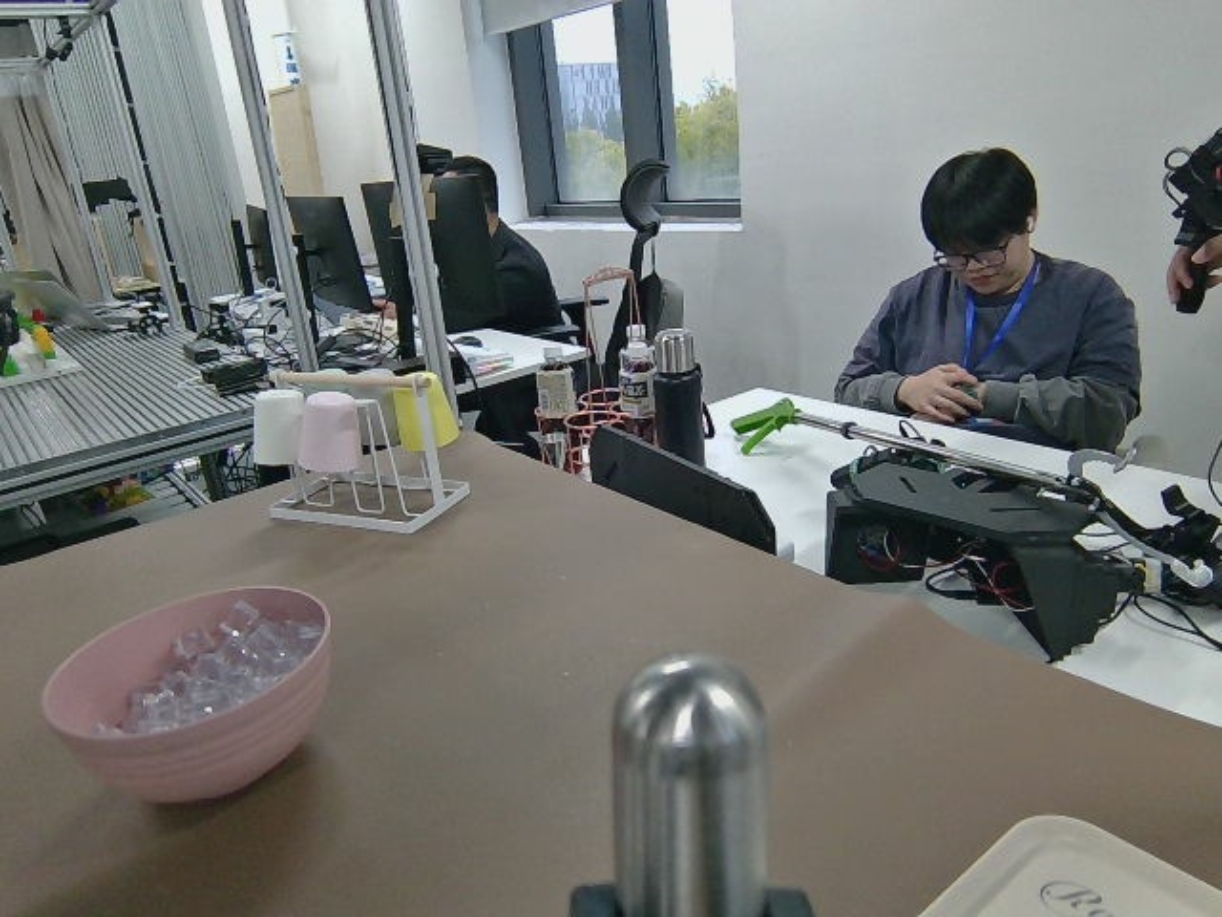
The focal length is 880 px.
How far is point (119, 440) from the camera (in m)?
1.678
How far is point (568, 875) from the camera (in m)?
0.543
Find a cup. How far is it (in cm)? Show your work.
Location: (277, 405)
Edges: (279, 390), (279, 465)
Size in the image = 465 - 390 = 75 px
True size ≈ 9.2 cm
Distance from the camera = focal length * true size / size in the image = 880 * 9.2 / 75 = 107.9 cm
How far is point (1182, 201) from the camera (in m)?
1.071
